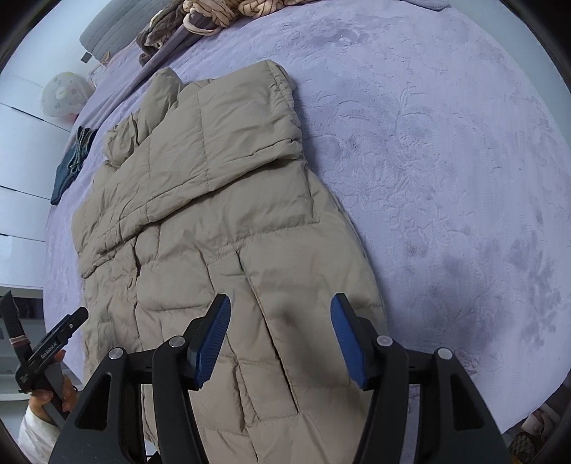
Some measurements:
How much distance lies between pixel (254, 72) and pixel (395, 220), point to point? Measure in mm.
Roughly 231 mm
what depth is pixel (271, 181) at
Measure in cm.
Roughly 17.8 cm
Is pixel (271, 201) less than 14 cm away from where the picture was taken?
No
